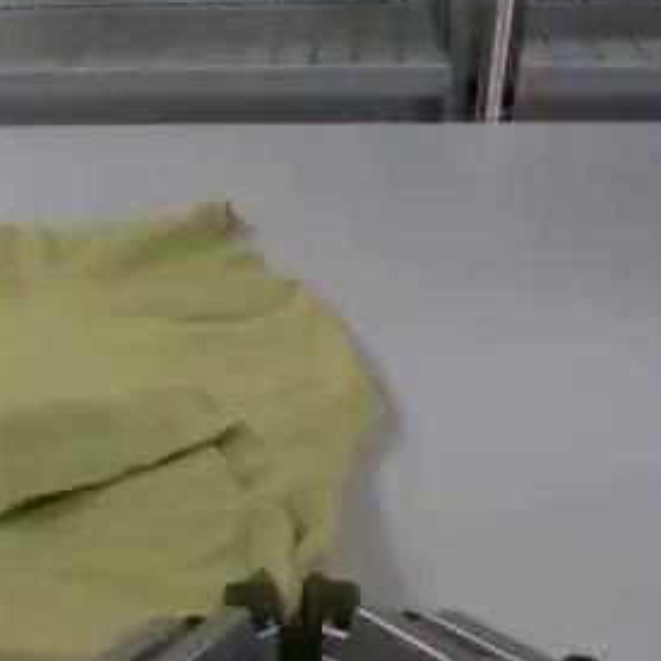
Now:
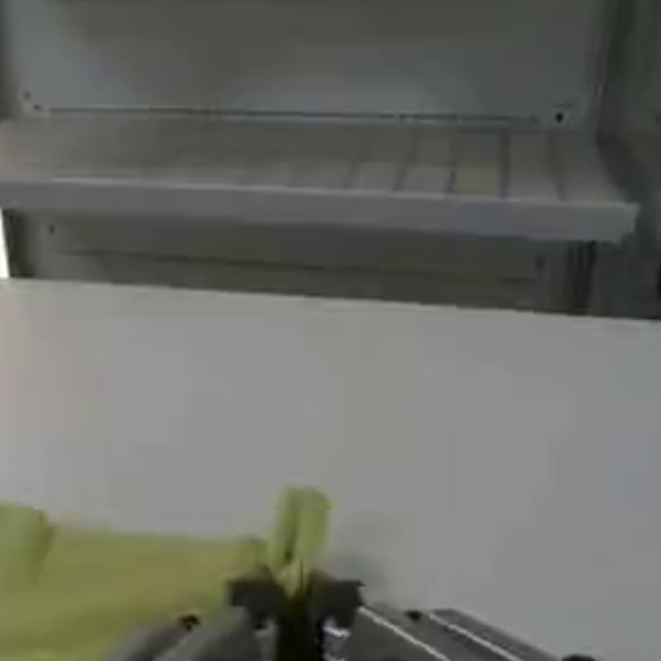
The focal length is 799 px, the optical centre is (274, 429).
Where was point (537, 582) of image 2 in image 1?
[319, 228]
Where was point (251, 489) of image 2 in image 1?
[176, 208]
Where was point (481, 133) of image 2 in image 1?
[341, 13]
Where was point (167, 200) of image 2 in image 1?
[84, 82]
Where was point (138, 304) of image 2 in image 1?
[90, 133]
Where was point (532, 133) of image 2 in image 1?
[382, 12]
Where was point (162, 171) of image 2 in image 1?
[76, 58]
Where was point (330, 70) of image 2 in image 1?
out of view
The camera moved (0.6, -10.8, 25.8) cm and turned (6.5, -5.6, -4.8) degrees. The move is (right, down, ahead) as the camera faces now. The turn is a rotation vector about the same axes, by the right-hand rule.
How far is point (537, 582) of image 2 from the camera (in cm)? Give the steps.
Same point in image 1: (319, 228)
Lens distortion: small
Corrected for the turn = (319, 228) rotated by (-6.5, 5.6, 4.8) degrees = (409, 328)
Parallax in y = 328 - 582 = -254 px
Pixels from centre = 328 - 429 = -101 px
Depth = (focal length * move down - pixels from centre * move ahead) / parallax = (799 * (-10.8) - (-101) * 25.8) / (-254) = (-8629.2 - (-2605.8)) / (-254) = -6023.4 / (-254) = 23.7 cm
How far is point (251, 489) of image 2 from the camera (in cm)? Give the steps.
Same point in image 1: (176, 208)
Lens distortion: small
Corrected for the turn = (176, 208) rotated by (-6.5, 5.6, 4.8) degrees = (270, 300)
Parallax in y = 300 - 489 = -189 px
Pixels from centre = 300 - 429 = -129 px
Depth = (focal length * move down - pixels from centre * move ahead) / parallax = (799 * (-10.8) - (-129) * 25.8) / (-189) = (-8629.2 - (-3328.2)) / (-189) = -5301 / (-189) = 28.0 cm
